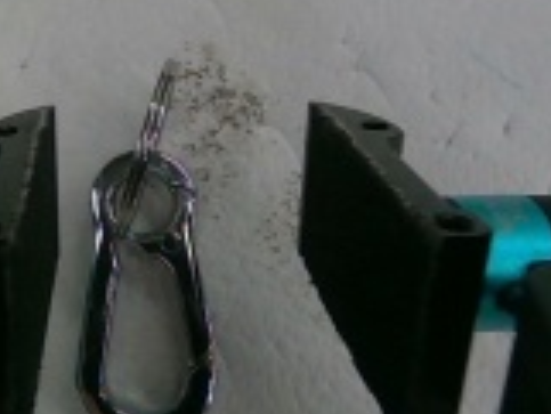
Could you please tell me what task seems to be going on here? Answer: The gripper appears to be getting ready to grasp the carabiner.
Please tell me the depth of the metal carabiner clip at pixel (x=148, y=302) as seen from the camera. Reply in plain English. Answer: 13.0 cm from the camera.
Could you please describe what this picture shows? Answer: A shiny metal carabiner with a key ring attached lies on a pale surface marked with dark specks, between two black gripper jaws.
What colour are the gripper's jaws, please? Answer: The gripper's jaws are black.
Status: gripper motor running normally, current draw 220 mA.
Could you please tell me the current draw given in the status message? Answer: The reported current draw is 220 mA.
